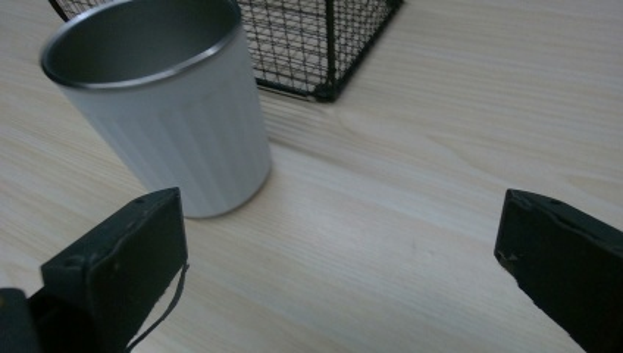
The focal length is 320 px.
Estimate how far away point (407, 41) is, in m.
0.304
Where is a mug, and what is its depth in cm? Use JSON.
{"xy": [163, 103], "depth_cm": 12.7}
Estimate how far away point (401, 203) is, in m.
0.193
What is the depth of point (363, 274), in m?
0.168
